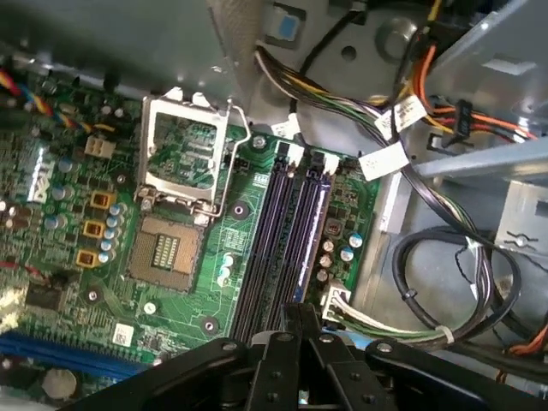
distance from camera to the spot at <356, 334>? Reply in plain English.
In this image, the depth of the spot at <356, 334> is roughly 196 millimeters.
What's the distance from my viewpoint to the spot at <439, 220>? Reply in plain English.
The spot at <439, 220> sits 222 millimeters from the camera.
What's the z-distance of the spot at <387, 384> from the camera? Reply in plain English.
The camera is separated from the spot at <387, 384> by 101 millimeters.
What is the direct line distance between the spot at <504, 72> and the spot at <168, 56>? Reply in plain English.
The vector from the spot at <504, 72> to the spot at <168, 56> has a length of 153 millimeters.
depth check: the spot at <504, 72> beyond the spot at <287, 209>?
nope
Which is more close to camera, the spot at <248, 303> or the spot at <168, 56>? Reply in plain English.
In this photo, of the spot at <248, 303> and the spot at <168, 56>, the one closer to the camera is the spot at <168, 56>.
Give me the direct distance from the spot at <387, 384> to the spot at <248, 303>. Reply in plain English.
Measured in 3D, the distance from the spot at <387, 384> to the spot at <248, 303> is 116 millimeters.
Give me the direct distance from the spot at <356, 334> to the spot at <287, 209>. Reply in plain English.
The distance separating the spot at <356, 334> and the spot at <287, 209> is roughly 83 millimeters.
